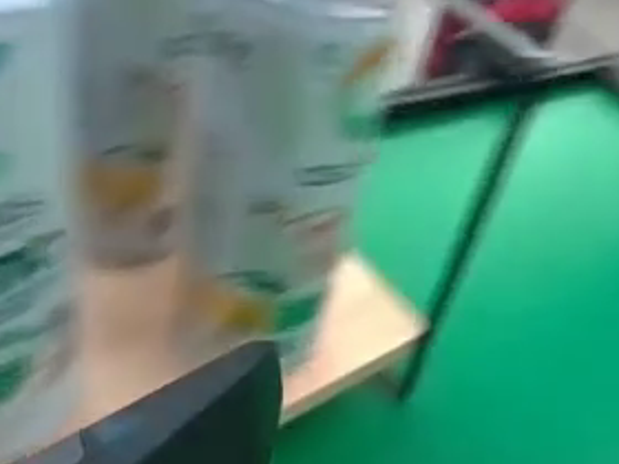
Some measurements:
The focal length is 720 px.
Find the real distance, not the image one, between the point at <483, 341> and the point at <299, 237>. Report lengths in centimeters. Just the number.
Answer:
19.7
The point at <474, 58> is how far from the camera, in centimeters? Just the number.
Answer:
62.1
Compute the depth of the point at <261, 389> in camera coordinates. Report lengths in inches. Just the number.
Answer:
4.0
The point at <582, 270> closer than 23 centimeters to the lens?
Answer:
No
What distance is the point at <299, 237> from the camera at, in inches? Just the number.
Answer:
8.7
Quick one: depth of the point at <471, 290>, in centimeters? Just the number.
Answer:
41.3
